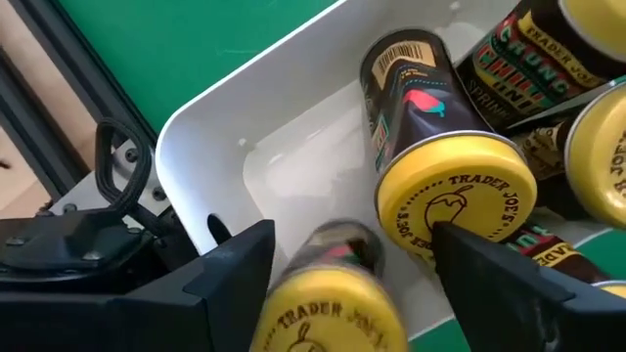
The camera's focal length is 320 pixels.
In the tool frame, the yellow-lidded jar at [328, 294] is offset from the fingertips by 7 millimeters to the left, 2 millimeters down and 28 millimeters back.
